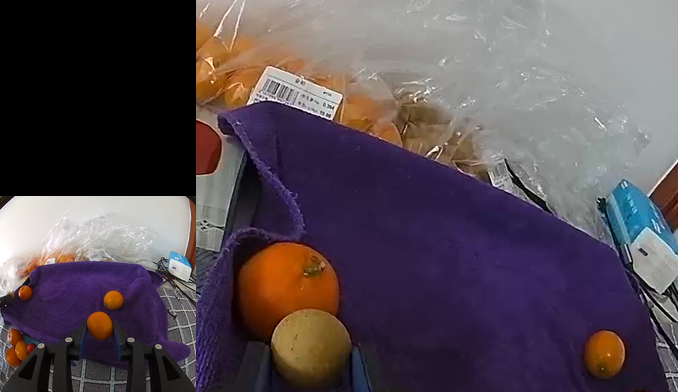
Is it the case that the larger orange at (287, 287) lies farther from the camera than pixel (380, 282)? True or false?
False

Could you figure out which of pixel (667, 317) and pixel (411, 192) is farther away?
Pixel (667, 317)

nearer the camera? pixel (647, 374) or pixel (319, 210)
Pixel (319, 210)

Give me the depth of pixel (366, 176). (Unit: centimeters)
25.3 centimetres

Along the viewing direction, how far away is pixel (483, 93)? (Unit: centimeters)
36.8 centimetres

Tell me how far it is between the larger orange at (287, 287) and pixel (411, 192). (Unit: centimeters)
13.8 centimetres

